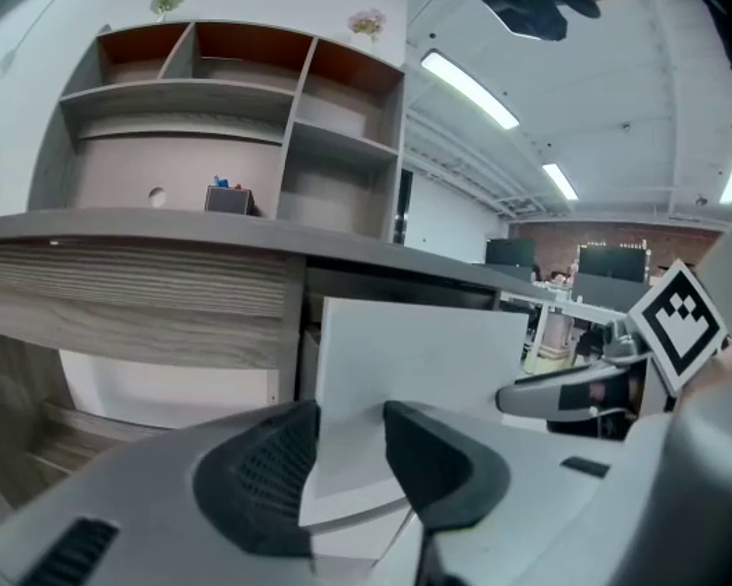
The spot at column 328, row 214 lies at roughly 1.0 ft from the camera.
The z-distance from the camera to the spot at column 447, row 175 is 7.3 ft.
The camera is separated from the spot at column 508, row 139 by 4.7 ft.
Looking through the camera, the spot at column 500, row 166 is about 6.2 ft away.
